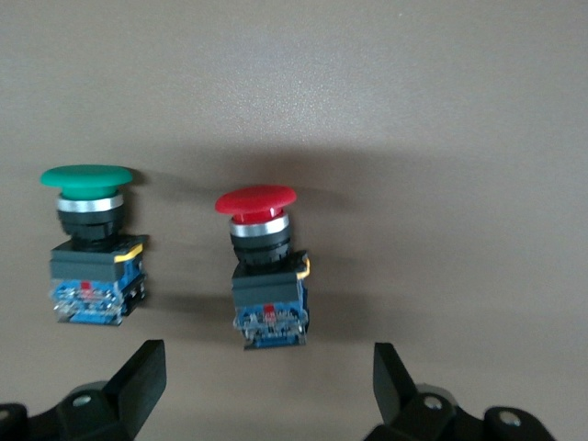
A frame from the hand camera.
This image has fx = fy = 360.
**Question:** How far from the camera would you say the red button at (265, 266) is, in millimetres?
**Answer:** Approx. 173 millimeters

**Question:** How far from the camera would you say the spot at (359, 130) is, in millimetres?
**Answer:** Approx. 177 millimeters

**Question:** How far from the camera would you say the spot at (503, 133) is, in millimetres?
**Answer:** Approx. 175 millimeters

**Question:** How far from the camera would you say the spot at (548, 343) is, in millimetres?
**Answer:** Approx. 201 millimeters

**Question:** How far from the camera would you say the spot at (308, 114) is, in millimetres?
**Answer:** Approx. 177 millimeters

**Question:** How far from the camera would you say the spot at (236, 400) is, in millimetres?
**Answer:** Approx. 218 millimeters

**Question:** What's the depth of the spot at (275, 243) in this frame, in millimetres?
**Answer:** Approx. 169 millimeters

